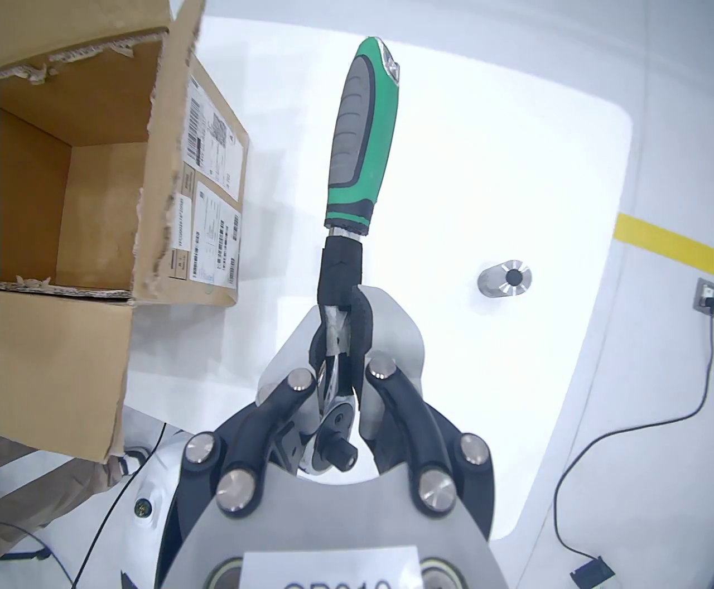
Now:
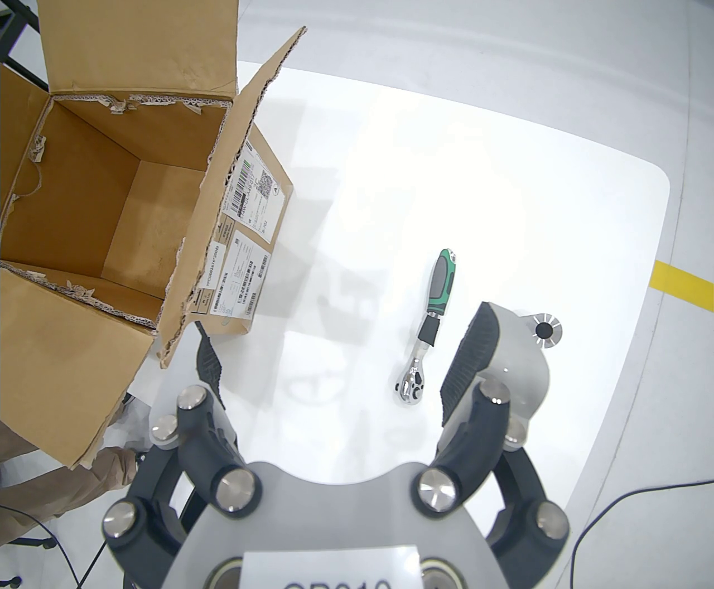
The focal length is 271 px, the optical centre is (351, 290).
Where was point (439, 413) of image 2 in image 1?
hidden
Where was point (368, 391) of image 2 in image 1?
hidden
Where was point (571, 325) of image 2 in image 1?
[539, 270]
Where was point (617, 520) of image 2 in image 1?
[594, 460]
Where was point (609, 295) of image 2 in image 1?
[576, 239]
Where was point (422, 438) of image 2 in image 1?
hidden
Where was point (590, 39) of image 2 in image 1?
out of view
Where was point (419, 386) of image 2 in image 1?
hidden
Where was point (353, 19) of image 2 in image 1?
out of view
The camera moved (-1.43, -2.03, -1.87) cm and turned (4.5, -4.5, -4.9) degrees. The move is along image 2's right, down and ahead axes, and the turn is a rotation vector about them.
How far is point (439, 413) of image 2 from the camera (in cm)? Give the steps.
Match in image 1: hidden, so can't triangulate
Depth by eye ≈ 34.1 cm
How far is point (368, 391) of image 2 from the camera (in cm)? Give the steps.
Match in image 1: hidden, so can't triangulate
Depth by eye ≈ 35.7 cm
